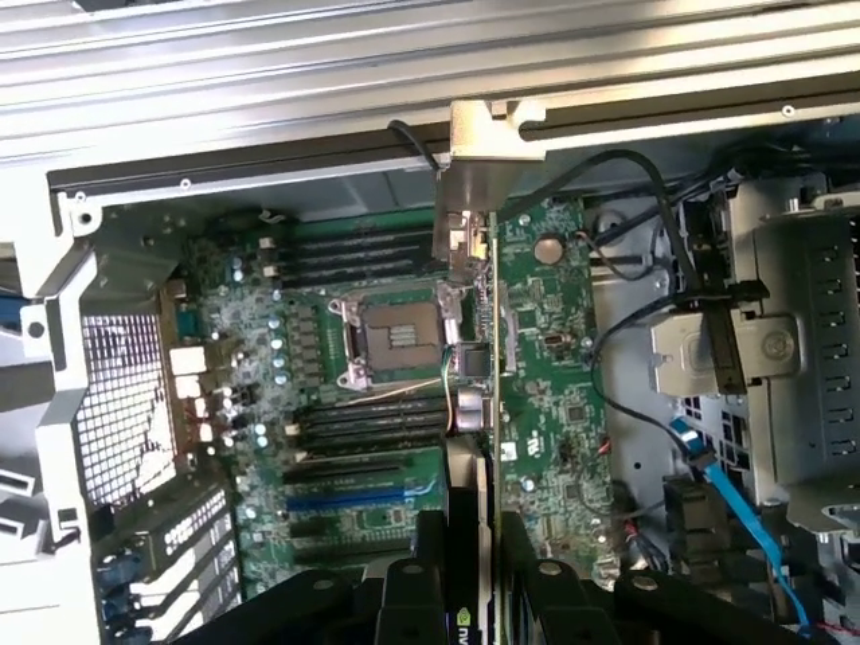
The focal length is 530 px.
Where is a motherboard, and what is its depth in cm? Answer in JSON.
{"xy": [356, 352], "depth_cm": 39.0}
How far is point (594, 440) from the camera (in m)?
0.391
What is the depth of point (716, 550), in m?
0.316
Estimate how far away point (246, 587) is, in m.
0.403
